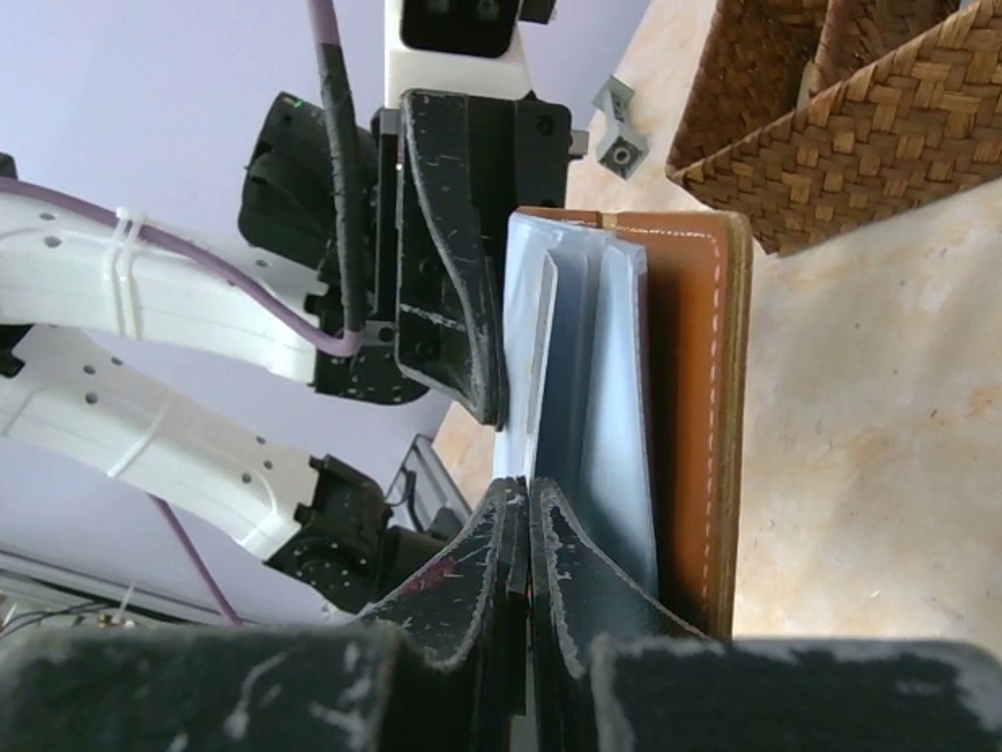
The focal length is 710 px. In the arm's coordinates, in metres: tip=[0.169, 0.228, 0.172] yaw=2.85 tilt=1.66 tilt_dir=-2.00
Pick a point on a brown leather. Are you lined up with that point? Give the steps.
Brown leather: pixel (695, 244)
Spot straight below the gripper: (985, 695)
Error right in the image ≈ 0.064 m, after correcting for the viewing angle (in raw pixels, the point is left of the landing spot)
Error up in the image ≈ 0.000 m
Image right, in the arm's axes = (cos(yaw), sin(yaw)) = (cos(2.85), sin(2.85)) = (-0.958, 0.287)
Image up, in the arm's axes = (-sin(yaw), cos(yaw)) = (-0.287, -0.958)
Move = error right × image right + error up × image up = 0.064 × (-0.958, 0.287) + 0.000 × (-0.287, -0.958) = (-0.061, 0.018) m
New position = tip + move = (0.169, 0.228) + (-0.061, 0.018) = (0.108, 0.246) m
Distance to move = √((-0.061)² + 0.018²) = 0.064 m
Lined up (within 0.02 m)? 0.064 ≥ 0.02, so no
